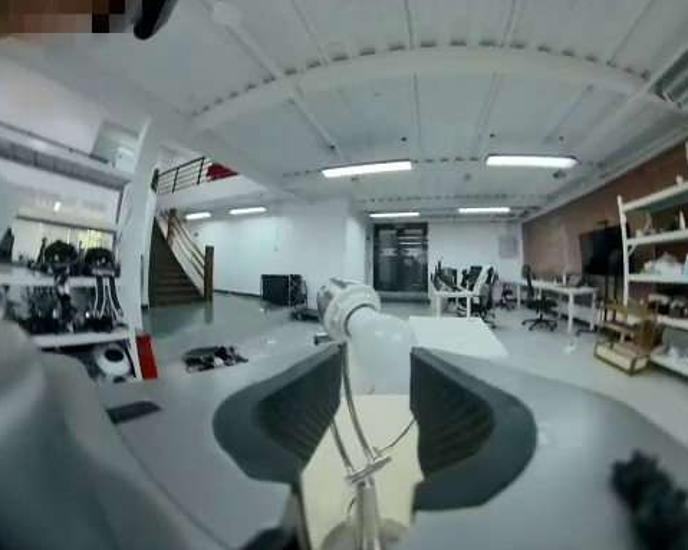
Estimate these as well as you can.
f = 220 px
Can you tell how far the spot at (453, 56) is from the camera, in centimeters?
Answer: Roughly 101.5 centimeters.
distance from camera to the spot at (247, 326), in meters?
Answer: Roughly 3.845 meters.
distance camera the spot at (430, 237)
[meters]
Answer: Roughly 5.153 meters.
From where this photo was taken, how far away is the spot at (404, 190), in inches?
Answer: Roughly 178.0 inches.
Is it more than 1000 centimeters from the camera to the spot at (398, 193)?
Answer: No.
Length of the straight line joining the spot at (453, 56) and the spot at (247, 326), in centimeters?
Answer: Roughly 460.1 centimeters.
